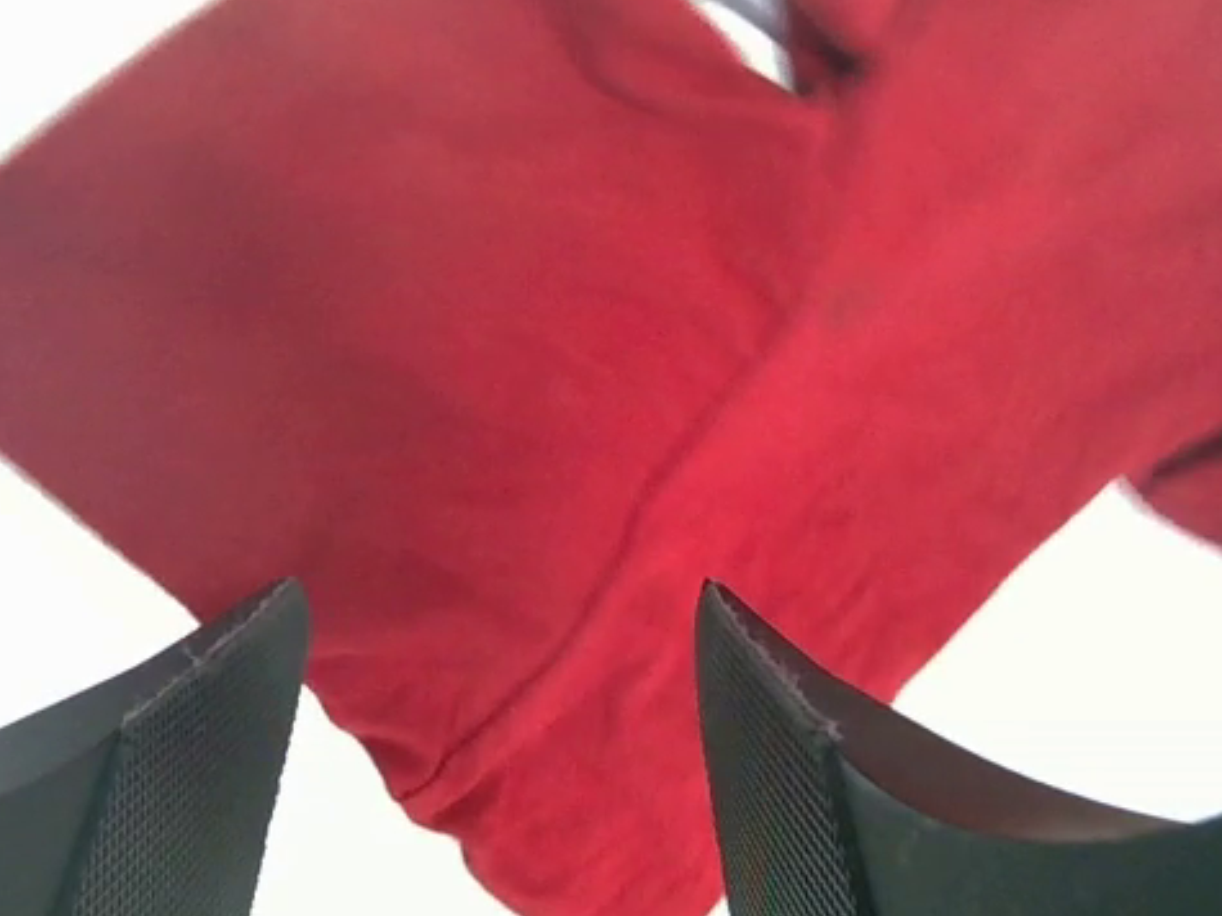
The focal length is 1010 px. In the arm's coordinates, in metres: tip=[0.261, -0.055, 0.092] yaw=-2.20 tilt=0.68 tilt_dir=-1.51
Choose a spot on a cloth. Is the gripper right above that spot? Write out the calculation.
Cloth: at (436, 292)
Spot straight below the gripper: (302, 413)
Error right in the image ≈ 0.029 m
Error up in the image ≈ 0.023 m
Image right, in the arm's axes = (cos(yaw), sin(yaw)) = (cos(-2.20), sin(-2.20)) = (-0.589, -0.808)
Image up, in the arm's axes = (-sin(yaw), cos(yaw)) = (0.808, -0.589)
Move = error right × image right + error up × image up = 0.029 × (-0.589, -0.808) + 0.023 × (0.808, -0.589) = (0.002, -0.037) m
New position = tip + move = (0.261, -0.055) + (0.002, -0.037) = (0.263, -0.092) m
Distance to move = √(0.002² + (-0.037)²) = 0.037 m
Lined up (within 0.02 m)? 0.037 ≥ 0.02, so no
